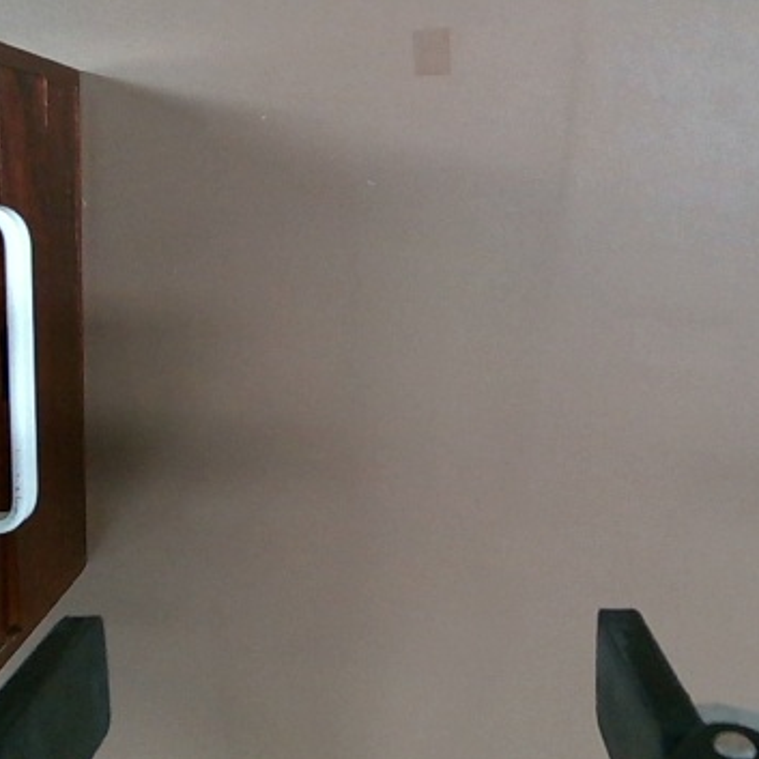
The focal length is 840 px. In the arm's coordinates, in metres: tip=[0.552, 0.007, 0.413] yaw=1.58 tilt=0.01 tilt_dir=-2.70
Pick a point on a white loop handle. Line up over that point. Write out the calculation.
White loop handle: pixel (7, 220)
Where the gripper would land: (387, 301)
Offset right in the image ≈ -0.182 m
Offset up in the image ≈ 0.062 m
Image right, in the arm's axes = (cos(yaw), sin(yaw)) = (cos(1.58), sin(1.58)) = (-0.009, 1.000)
Image up, in the arm's axes = (-sin(yaw), cos(yaw)) = (-1.000, -0.009)
Move = offset right · image right + offset up · image up = -0.182 · (-0.009, 1.000) + 0.062 · (-1.000, -0.009) = (-0.060, -0.183) m
New position = tip + move = (0.552, 0.007) + (-0.060, -0.183) = (0.492, -0.176) m
Distance to move = √((-0.060)² + (-0.183)²) = 0.193 m
Already lined up (within 0.02 m)? 0.193 ≥ 0.02, so no
